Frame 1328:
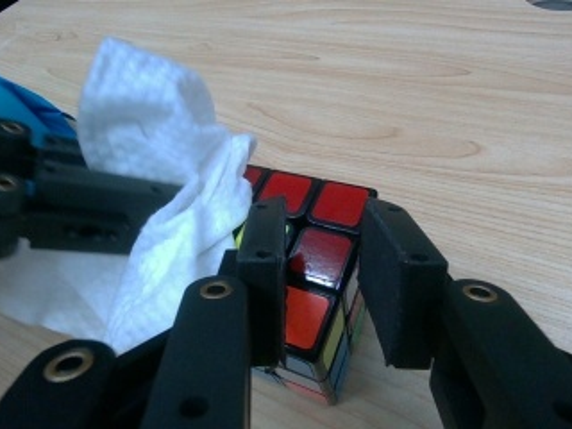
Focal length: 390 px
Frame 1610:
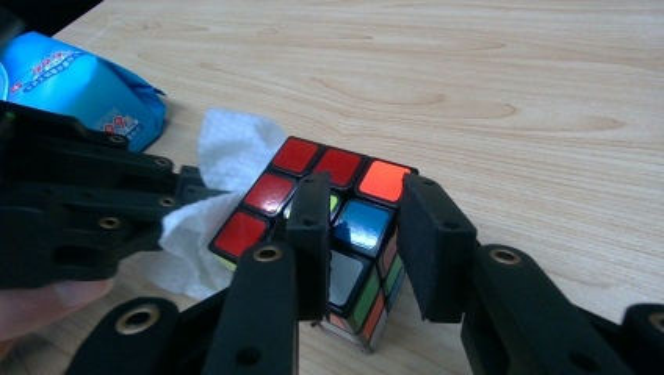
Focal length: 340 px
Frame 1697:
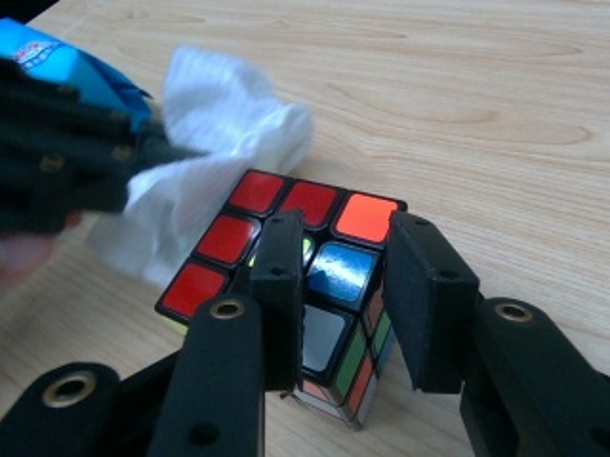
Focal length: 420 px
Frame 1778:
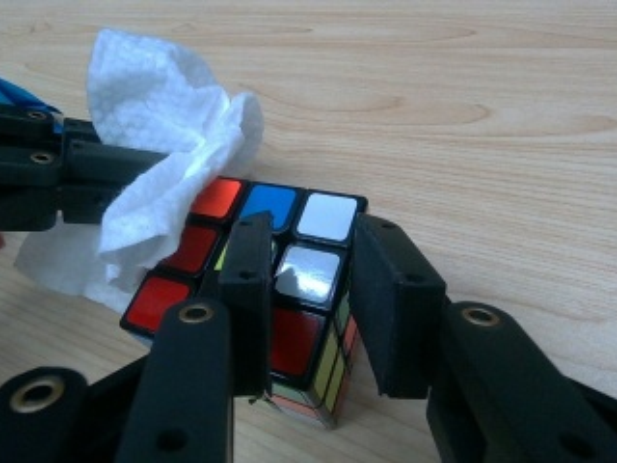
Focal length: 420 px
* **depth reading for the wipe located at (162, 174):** 10.3 cm.
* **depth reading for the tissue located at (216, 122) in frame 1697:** 14.3 cm.
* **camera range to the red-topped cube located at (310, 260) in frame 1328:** 9.3 cm.
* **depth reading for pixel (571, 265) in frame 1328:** 15.2 cm.
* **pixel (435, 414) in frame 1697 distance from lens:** 13.5 cm.
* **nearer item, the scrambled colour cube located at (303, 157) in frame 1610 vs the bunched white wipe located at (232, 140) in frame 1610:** The scrambled colour cube.
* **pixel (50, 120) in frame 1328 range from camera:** 23.0 cm.
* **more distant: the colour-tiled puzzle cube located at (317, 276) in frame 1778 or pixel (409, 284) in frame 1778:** The colour-tiled puzzle cube located at (317, 276) in frame 1778.
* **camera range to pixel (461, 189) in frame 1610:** 17.3 cm.
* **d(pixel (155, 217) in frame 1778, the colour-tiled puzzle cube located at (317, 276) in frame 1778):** 3.9 cm.
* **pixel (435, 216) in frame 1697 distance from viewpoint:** 18.0 cm.
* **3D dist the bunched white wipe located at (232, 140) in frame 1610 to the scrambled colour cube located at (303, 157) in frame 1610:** 3.8 cm.
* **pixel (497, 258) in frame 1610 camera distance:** 6.9 cm.
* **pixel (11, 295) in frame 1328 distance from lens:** 11.6 cm.
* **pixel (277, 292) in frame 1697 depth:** 7.1 cm.
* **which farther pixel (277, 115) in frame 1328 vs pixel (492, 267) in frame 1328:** Pixel (277, 115) in frame 1328.
